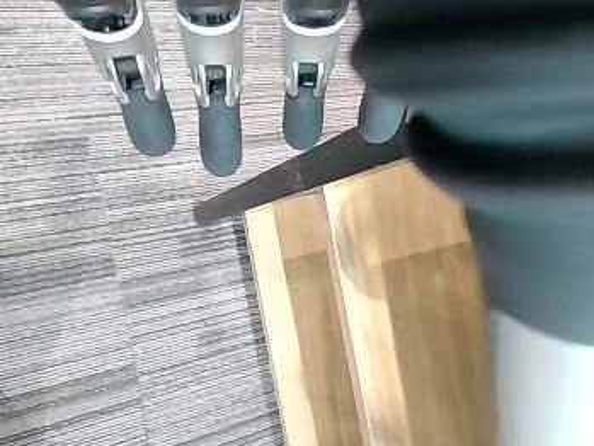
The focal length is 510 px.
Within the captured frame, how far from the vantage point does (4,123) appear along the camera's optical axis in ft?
1.610

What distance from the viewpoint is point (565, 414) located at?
69 mm

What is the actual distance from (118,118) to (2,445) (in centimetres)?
34.8

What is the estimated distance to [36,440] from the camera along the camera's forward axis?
489mm

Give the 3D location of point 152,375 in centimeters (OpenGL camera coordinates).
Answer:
(-15.7, -16.5, -54.2)

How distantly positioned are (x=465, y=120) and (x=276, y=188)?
288mm

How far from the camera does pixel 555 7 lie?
1.90 inches

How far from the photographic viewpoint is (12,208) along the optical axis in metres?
0.491

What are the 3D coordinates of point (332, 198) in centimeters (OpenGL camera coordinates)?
(2.2, 1.6, -32.7)

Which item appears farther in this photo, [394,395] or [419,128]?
[394,395]

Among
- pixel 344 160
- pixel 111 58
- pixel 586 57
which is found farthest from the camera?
pixel 344 160

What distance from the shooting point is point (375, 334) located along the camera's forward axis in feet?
1.076

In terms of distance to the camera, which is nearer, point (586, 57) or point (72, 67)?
point (586, 57)

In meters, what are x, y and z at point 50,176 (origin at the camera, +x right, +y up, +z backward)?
(-0.253, 0.048, -0.507)

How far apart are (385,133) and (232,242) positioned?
0.443 metres

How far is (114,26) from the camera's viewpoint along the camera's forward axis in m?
0.117

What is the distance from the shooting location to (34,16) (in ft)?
1.663

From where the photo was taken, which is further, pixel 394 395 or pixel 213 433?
pixel 213 433

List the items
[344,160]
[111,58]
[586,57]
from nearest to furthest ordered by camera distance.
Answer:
[586,57]
[111,58]
[344,160]

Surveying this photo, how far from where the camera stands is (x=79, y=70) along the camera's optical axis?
0.523 metres

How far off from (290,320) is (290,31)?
1.281 ft

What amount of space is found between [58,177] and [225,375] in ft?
0.929

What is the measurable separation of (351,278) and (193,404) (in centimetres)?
32.3
